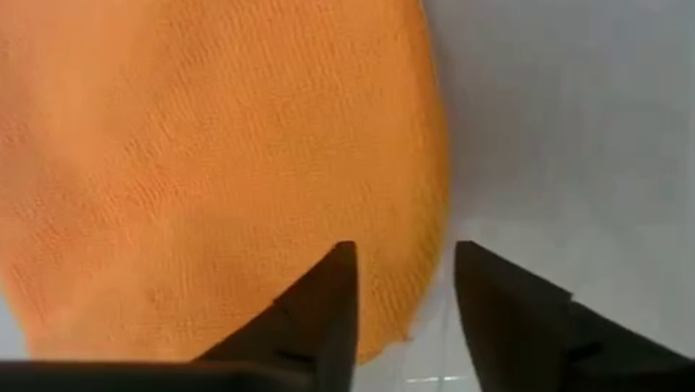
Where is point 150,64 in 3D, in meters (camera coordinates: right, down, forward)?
(-0.057, -0.038, 0.137)

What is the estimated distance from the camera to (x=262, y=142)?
0.462 ft

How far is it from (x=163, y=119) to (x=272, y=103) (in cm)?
3.5

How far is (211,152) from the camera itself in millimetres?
144

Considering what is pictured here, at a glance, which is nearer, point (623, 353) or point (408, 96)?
point (623, 353)

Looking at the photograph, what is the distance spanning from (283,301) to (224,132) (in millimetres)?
80

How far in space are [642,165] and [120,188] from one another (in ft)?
0.52

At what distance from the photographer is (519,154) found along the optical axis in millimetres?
130

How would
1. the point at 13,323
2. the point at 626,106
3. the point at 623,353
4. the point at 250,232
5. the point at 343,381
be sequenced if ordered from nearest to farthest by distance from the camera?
the point at 623,353 → the point at 343,381 → the point at 626,106 → the point at 250,232 → the point at 13,323

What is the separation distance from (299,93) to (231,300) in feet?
0.24

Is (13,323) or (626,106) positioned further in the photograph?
(13,323)

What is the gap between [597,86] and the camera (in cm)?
12.0

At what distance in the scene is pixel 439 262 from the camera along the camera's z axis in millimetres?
145

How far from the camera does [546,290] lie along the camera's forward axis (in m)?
0.08

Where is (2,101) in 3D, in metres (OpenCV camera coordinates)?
(-0.111, -0.030, 0.152)

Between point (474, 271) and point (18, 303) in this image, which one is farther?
point (18, 303)

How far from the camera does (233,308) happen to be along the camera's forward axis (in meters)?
0.16

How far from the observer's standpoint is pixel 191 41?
5.27 inches

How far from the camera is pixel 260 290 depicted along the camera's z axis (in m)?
0.16

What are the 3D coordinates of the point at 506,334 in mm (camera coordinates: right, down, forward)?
(26, 23, 76)

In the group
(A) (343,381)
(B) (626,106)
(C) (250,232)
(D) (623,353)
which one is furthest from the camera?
(C) (250,232)

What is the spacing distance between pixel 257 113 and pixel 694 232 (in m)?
0.13

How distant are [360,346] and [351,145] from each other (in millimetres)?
65
